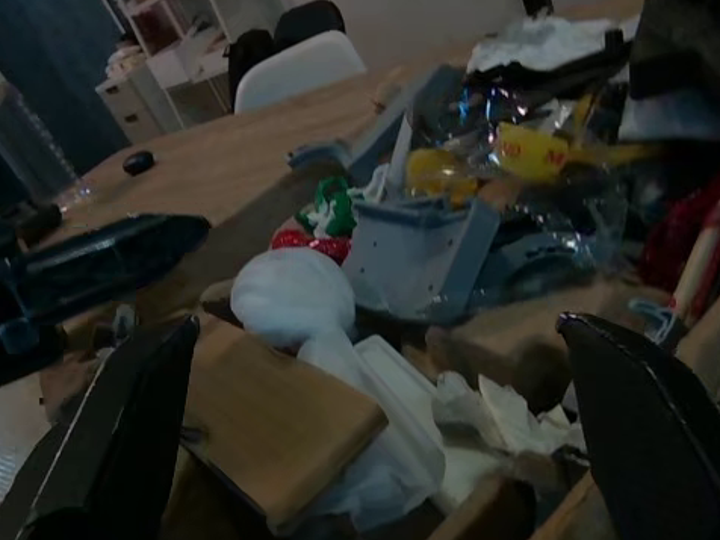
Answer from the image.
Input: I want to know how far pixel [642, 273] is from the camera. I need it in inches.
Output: 7.6
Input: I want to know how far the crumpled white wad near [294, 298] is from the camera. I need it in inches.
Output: 8.1
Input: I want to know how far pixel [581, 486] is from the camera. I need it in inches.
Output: 4.7
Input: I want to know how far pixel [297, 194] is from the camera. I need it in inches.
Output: 14.0
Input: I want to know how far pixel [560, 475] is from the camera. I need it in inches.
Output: 5.7
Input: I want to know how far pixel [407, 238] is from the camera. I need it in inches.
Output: 9.3
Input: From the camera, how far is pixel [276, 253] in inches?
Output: 8.8
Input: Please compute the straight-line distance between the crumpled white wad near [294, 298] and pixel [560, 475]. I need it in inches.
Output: 3.9
